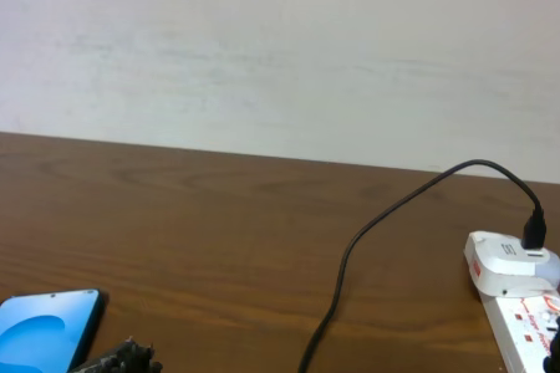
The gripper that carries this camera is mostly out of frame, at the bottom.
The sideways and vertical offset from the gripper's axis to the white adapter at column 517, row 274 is 0.14 meters to the right and 0.10 meters down.
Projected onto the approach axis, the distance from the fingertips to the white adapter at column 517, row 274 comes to 0.20 meters.
